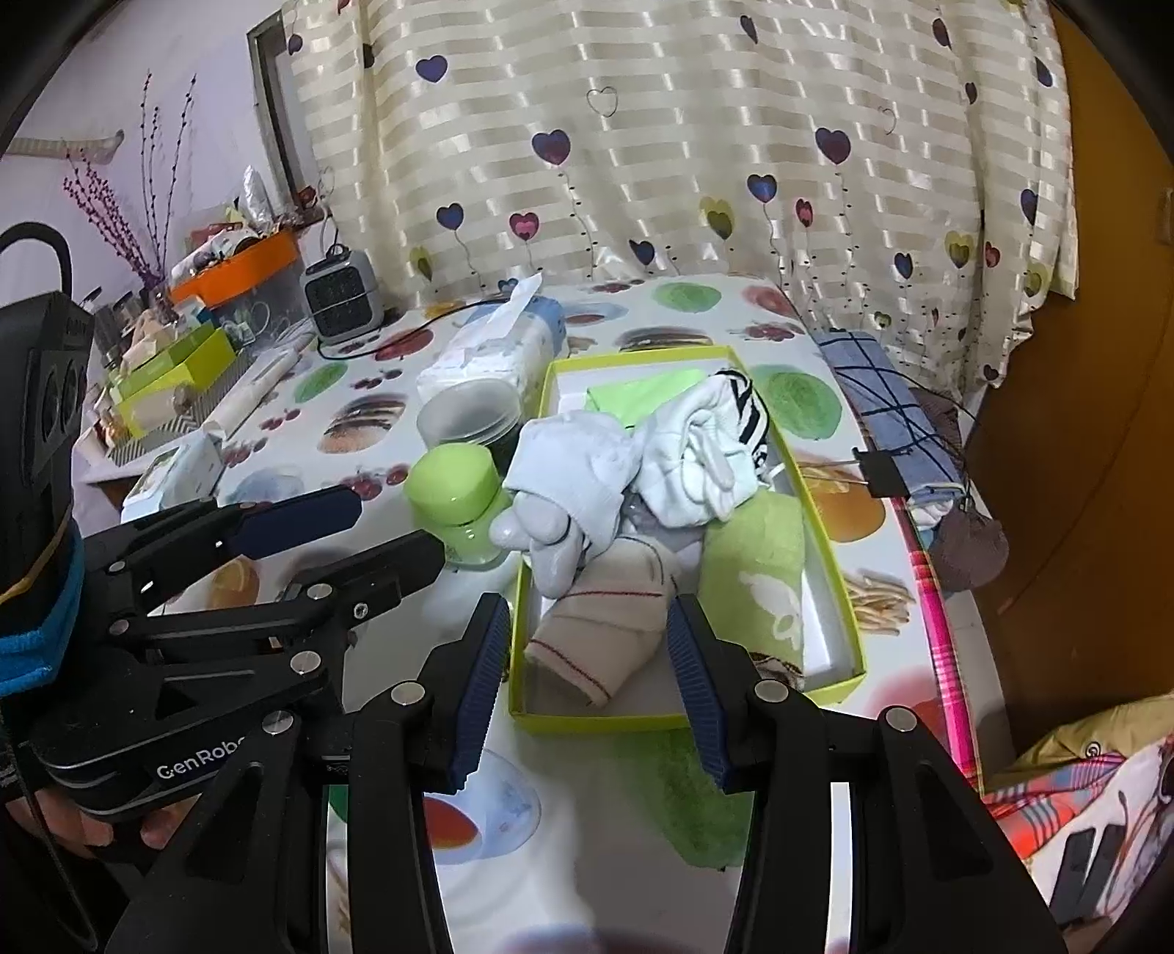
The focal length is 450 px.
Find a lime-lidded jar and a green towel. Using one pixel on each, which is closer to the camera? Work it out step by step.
Lime-lidded jar: pixel (454, 492), depth ≈ 22.4 cm
Green towel: pixel (752, 558), depth ≈ 19.6 cm
Comparison: 19.6 < 22.4
Closer to the camera: green towel
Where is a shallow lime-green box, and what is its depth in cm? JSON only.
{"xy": [646, 704], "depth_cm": 18.0}
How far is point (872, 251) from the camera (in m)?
0.581
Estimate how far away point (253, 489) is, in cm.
36.3
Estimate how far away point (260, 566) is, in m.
0.287
